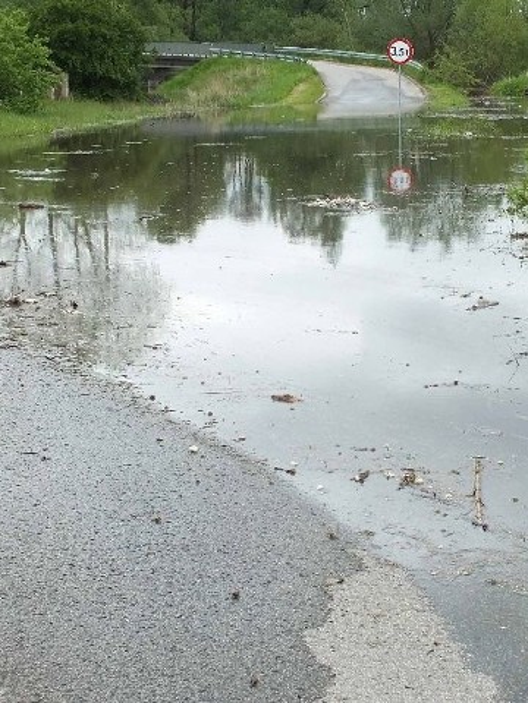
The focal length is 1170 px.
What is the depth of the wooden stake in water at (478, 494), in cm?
617.6
